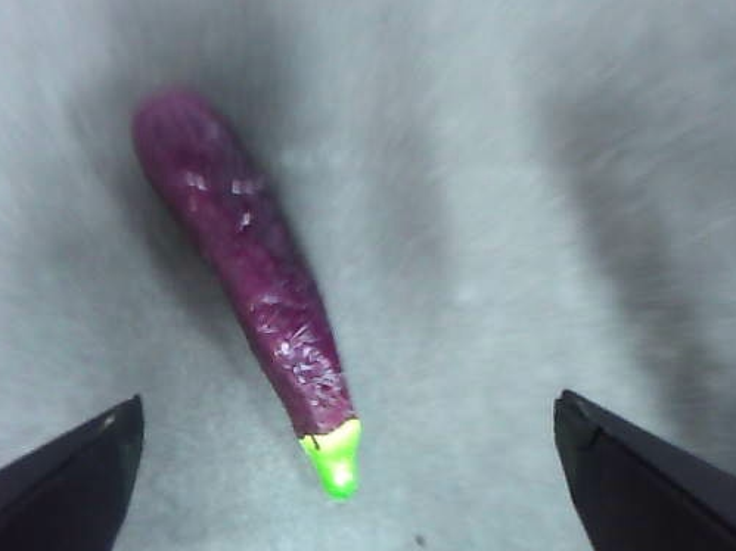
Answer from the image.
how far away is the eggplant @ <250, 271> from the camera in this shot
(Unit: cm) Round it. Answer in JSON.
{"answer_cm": 25}
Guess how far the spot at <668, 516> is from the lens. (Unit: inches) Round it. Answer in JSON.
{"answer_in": 4}
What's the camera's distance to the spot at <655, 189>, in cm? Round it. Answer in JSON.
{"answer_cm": 35}
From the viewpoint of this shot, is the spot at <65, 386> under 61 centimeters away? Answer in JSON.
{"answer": true}
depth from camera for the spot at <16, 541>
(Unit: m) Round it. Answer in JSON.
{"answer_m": 0.09}
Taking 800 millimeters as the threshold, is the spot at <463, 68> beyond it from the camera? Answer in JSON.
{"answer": false}
